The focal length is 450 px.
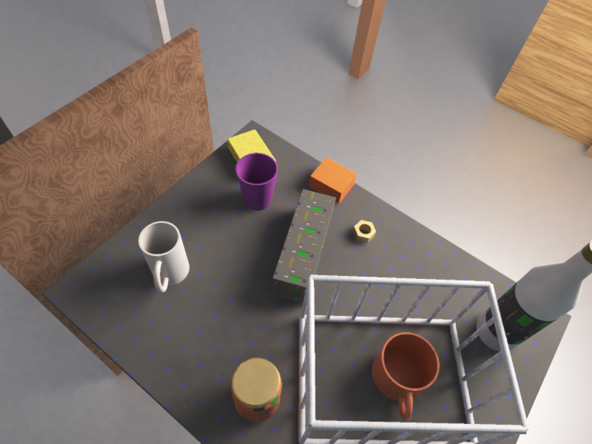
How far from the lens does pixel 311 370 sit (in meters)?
0.588

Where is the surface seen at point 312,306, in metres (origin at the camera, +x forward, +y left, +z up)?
(0.637, -0.024, -0.120)

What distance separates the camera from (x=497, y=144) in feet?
7.841

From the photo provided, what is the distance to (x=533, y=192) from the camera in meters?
2.223

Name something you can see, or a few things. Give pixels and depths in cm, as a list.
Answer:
- box (303, 245): 80.8 cm
- block (332, 180): 93.5 cm
- mug (167, 262): 75.6 cm
- jar (256, 389): 62.9 cm

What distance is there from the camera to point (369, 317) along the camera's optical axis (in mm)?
802

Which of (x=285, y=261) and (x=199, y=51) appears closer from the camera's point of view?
(x=285, y=261)

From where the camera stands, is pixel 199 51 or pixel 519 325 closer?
pixel 519 325

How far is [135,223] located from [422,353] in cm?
59.0

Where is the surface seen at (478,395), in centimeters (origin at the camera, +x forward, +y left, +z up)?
(75.1, -30.5, -29.0)

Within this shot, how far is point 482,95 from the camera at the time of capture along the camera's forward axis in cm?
259.8

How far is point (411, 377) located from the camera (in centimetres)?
75.7

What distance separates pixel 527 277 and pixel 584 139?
2181 millimetres

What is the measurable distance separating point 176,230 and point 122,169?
36.9 cm

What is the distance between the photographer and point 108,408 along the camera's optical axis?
1570 millimetres

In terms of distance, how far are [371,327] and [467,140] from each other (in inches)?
73.90

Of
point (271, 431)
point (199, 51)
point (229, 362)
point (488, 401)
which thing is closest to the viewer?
point (488, 401)

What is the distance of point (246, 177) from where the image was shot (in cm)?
91.5
